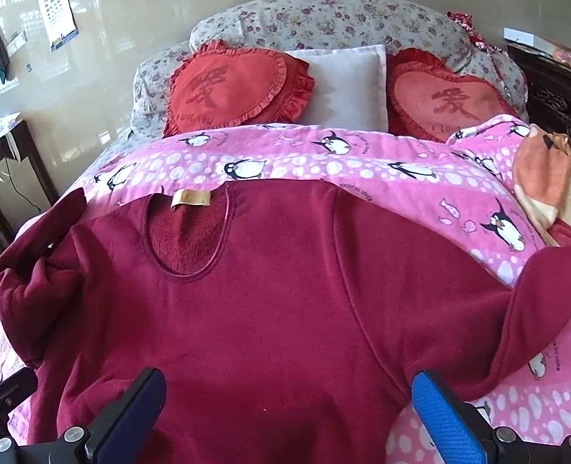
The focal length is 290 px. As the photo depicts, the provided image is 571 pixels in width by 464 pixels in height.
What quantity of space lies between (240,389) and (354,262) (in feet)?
0.42

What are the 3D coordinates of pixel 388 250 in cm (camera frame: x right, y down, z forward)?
(8.3, 1.3, 22.7)

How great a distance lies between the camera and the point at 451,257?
221 millimetres

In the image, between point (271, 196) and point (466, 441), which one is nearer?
point (466, 441)

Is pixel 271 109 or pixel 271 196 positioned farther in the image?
pixel 271 109

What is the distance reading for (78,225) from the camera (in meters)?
0.29

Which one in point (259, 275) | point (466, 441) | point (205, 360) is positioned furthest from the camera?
point (259, 275)

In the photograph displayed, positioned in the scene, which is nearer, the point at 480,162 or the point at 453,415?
the point at 453,415

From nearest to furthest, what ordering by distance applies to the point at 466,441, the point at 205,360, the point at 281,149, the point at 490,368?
1. the point at 466,441
2. the point at 490,368
3. the point at 205,360
4. the point at 281,149

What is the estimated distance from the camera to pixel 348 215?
0.25m

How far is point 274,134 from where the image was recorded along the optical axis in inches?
16.41

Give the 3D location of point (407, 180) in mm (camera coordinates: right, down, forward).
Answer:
(127, -58, 290)

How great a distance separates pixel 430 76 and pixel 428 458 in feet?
2.93

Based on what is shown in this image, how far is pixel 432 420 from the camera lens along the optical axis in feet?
0.26

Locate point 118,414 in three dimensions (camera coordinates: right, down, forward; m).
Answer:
(-0.052, 0.053, 0.067)

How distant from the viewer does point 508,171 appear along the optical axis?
37.4 centimetres

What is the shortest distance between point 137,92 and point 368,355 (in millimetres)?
1024

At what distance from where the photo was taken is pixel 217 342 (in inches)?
8.31

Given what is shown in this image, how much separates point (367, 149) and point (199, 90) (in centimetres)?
52.8

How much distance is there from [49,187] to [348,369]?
78.45 inches

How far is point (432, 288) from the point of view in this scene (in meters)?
0.20

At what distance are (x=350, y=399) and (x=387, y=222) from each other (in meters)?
0.15

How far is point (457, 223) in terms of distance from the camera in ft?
0.85
